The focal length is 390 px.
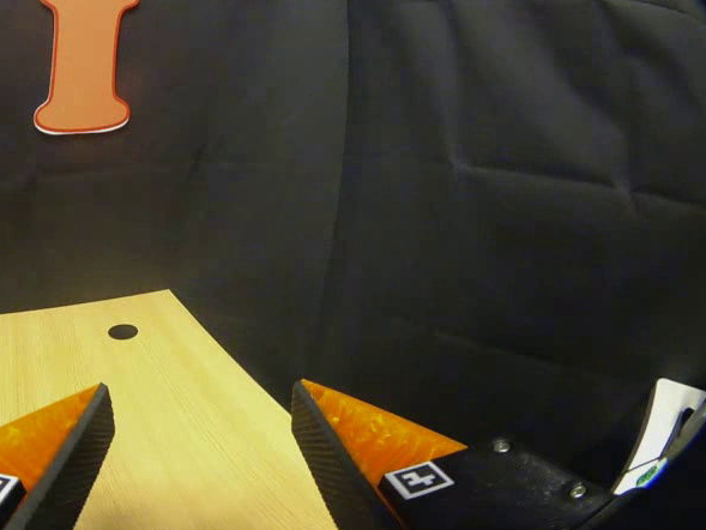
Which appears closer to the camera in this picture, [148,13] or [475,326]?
[148,13]

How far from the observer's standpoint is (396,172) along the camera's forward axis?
2.240 feet

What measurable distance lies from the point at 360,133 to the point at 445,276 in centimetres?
33.2

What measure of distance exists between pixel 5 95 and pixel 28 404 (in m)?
0.532

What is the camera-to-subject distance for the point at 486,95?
1.841ft

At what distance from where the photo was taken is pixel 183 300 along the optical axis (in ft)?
2.613

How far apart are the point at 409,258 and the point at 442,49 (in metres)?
0.420

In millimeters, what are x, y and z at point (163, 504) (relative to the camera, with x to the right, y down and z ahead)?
(-155, 293, 297)

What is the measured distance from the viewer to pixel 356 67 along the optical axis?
654 mm

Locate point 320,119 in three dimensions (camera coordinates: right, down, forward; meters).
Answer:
(-0.045, -0.304, 0.676)

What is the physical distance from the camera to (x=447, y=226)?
66.2cm

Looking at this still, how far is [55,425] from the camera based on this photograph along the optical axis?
0.090m

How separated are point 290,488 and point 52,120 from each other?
67.9 cm

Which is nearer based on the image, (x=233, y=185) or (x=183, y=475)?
(x=183, y=475)

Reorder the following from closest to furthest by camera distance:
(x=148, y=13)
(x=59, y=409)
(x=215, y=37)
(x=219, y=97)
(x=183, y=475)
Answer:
(x=59, y=409) < (x=183, y=475) < (x=148, y=13) < (x=215, y=37) < (x=219, y=97)

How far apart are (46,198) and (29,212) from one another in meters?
0.042

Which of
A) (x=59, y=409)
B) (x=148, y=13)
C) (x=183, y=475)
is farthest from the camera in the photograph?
(x=148, y=13)

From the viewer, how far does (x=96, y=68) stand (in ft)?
1.414

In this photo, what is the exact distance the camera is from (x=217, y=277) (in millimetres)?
784

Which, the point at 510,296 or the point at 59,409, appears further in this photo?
the point at 510,296

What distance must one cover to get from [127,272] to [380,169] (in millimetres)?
541

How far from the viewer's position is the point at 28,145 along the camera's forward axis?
0.405 metres

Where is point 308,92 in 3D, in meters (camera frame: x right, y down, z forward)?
(-0.061, -0.360, 0.656)
